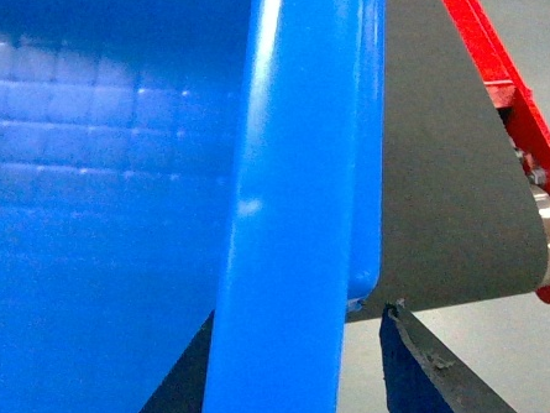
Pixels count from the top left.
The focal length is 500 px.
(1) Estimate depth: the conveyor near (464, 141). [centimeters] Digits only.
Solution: 41.8
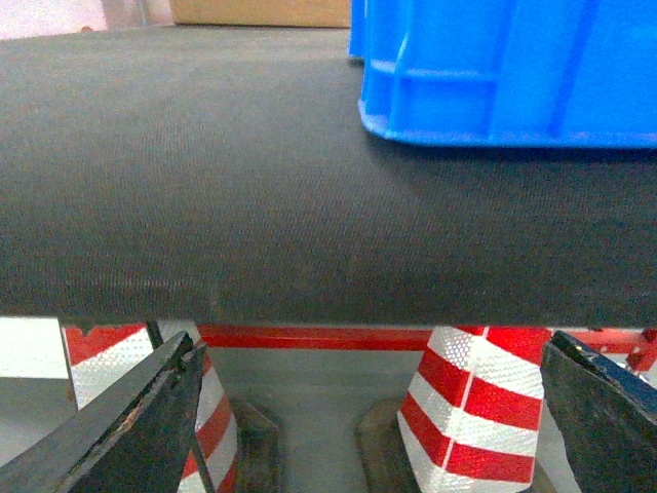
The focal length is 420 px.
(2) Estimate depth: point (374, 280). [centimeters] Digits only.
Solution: 16.2
